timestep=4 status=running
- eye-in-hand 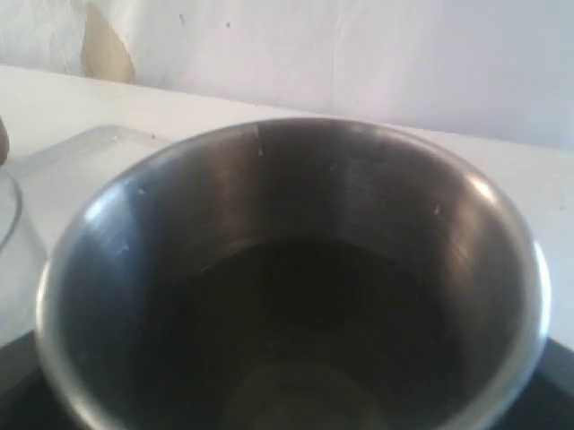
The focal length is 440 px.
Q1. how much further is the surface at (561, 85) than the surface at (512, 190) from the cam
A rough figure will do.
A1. roughly 0.07m

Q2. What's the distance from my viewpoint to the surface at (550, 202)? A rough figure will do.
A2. roughly 0.38m

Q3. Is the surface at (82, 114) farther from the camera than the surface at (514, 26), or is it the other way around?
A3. the surface at (82, 114)

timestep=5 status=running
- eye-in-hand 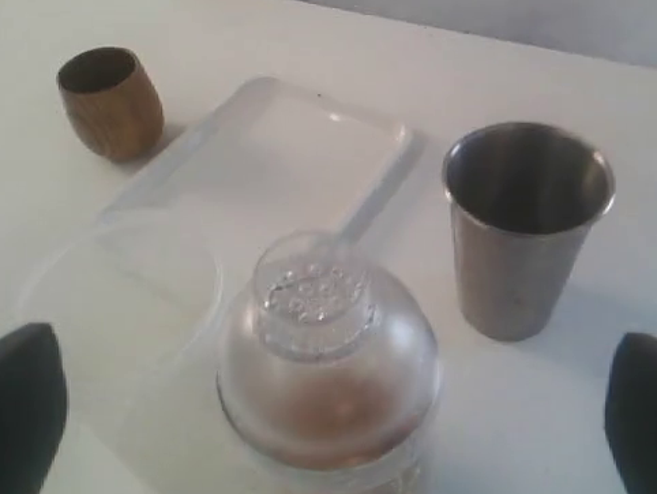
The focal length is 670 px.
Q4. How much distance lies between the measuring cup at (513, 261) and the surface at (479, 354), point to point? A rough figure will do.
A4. roughly 0.11m

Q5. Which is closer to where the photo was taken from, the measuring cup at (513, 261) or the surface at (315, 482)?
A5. the surface at (315, 482)

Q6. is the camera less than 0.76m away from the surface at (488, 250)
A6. yes

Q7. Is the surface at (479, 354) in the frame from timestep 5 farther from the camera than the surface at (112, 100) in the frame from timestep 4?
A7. no

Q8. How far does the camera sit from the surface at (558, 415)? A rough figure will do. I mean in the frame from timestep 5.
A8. roughly 0.41m

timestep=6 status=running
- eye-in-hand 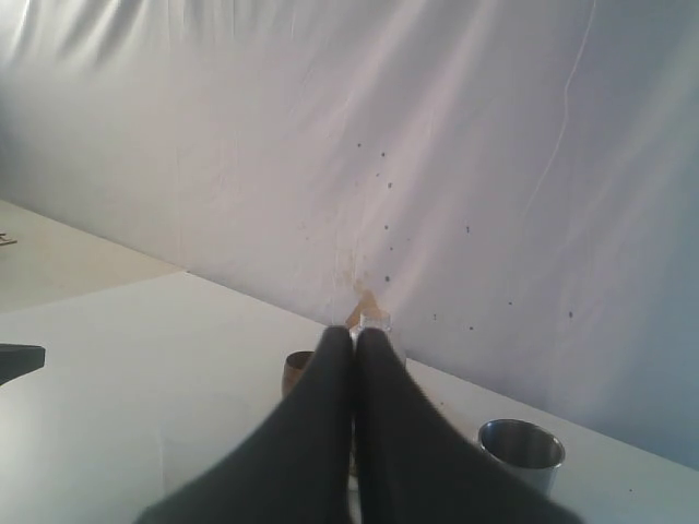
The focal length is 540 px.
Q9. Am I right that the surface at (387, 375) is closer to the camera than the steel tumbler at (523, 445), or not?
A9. yes

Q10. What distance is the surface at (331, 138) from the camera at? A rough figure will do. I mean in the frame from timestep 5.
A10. roughly 0.58m

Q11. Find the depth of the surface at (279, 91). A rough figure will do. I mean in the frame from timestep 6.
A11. roughly 1.05m

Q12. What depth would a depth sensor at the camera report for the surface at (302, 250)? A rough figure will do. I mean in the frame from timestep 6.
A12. roughly 1.13m

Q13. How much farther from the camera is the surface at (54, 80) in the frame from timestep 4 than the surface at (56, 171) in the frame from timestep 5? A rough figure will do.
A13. 0.14m

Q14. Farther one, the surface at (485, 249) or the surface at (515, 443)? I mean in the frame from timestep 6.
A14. the surface at (485, 249)

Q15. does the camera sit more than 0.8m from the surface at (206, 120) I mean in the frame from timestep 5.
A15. no

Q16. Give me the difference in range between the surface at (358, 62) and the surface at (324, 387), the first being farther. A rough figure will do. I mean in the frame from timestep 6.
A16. roughly 0.85m

